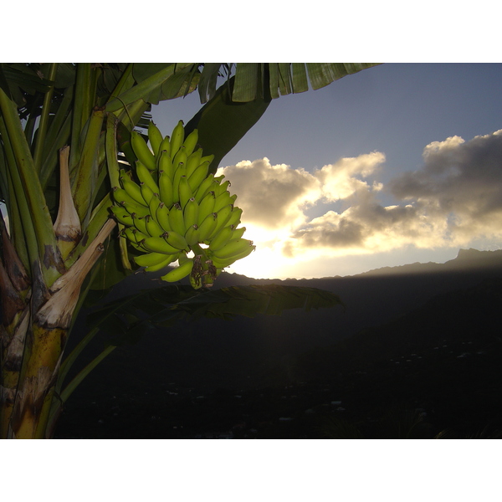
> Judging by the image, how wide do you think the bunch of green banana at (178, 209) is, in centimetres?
approx. 37.6 centimetres
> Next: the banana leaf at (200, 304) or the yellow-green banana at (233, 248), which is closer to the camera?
the yellow-green banana
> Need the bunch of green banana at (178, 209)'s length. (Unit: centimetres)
approx. 54.8 centimetres
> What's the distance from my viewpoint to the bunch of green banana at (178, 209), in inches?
approx. 54.6 inches
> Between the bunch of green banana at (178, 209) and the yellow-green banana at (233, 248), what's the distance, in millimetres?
approx. 240 millimetres
